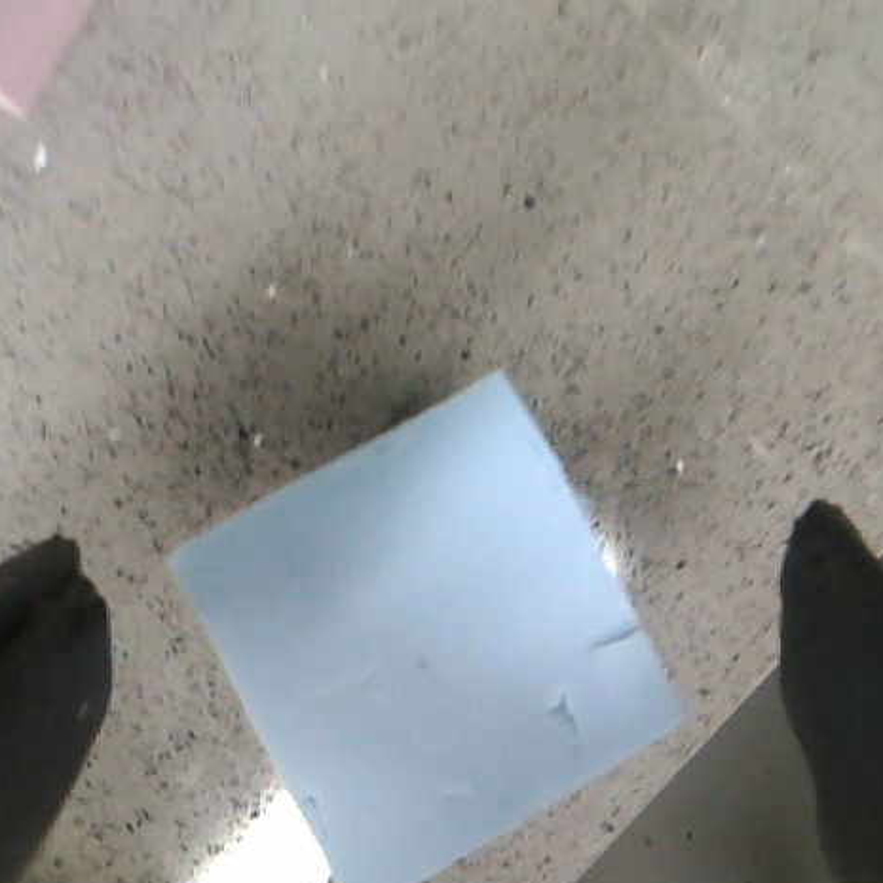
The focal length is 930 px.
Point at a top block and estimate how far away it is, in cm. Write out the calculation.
Position in the image: (432, 656)
Edge pixels: (333, 462), (527, 819)
Apparent span = √((527 - 333)² + (819 - 462)²) = 406 px
Real span ≈ 6.0 cm
Depth = focal length × real span / apparent span = 930 × 6.0 / 406 = 13.7 cm
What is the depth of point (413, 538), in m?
0.140
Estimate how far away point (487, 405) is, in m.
0.144
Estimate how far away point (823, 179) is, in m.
0.273
